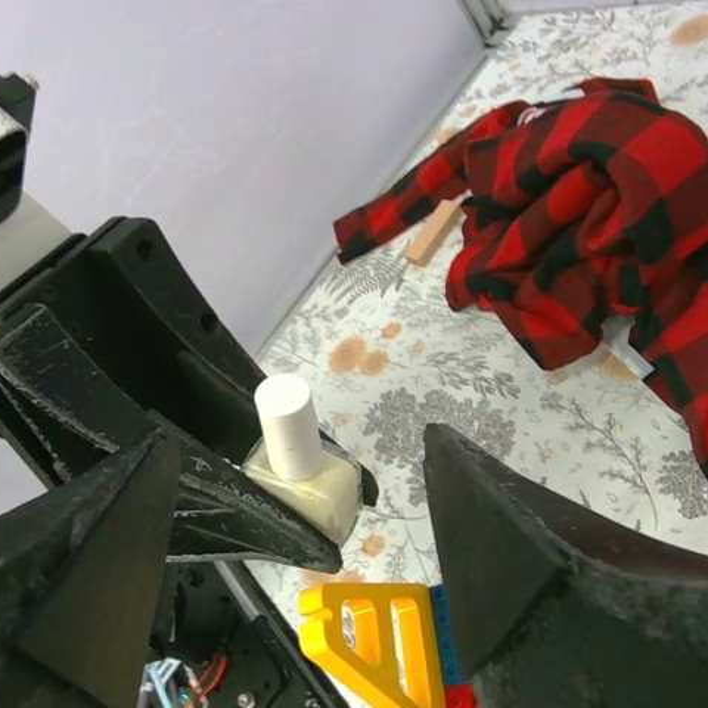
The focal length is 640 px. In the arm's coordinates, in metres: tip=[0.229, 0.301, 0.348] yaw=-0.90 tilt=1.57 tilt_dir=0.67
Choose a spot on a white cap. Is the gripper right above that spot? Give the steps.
White cap: at (280, 397)
Spot straight below the gripper: (684, 700)
Gap right in the image ~ -0.013 m
Gap up in the image ~ 0.023 m
Image right, in the arm's axes = (cos(yaw), sin(yaw)) = (cos(-0.90), sin(-0.90)) = (0.622, -0.783)
Image up, in the arm's axes = (-sin(yaw), cos(yaw)) = (0.783, 0.622)
Move = gap right * image right + gap up * image up = -0.013 * (0.622, -0.783) + 0.023 * (0.783, 0.622) = (0.010, 0.024) m
Target = tip + move = (0.229, 0.301) + (0.010, 0.024) = (0.239, 0.325) m
Distance to move = sqrt(0.010**2 + 0.024**2) = 0.026 m
Lined up (within 0.02 m)? 0.026 >= 0.02, so no
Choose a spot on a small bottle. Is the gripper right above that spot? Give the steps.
Small bottle: at (298, 465)
Spot straight below the gripper: (684, 700)
Gap right in the image ~ -0.024 m
Gap up in the image ~ 0.015 m
Image right, in the arm's axes = (cos(yaw), sin(yaw)) = (cos(-0.90), sin(-0.90)) = (0.622, -0.783)
Image up, in the arm's axes = (-sin(yaw), cos(yaw)) = (0.783, 0.622)
Move = gap right * image right + gap up * image up = -0.024 * (0.622, -0.783) + 0.015 * (0.783, 0.622) = (-0.003, 0.028) m
Target = tip + move = (0.229, 0.301) + (-0.003, 0.028) = (0.226, 0.329) m
Distance to move = sqrt((-0.003)**2 + 0.028**2) = 0.028 m
Lined up (within 0.02 m)? 0.028 >= 0.02, so no
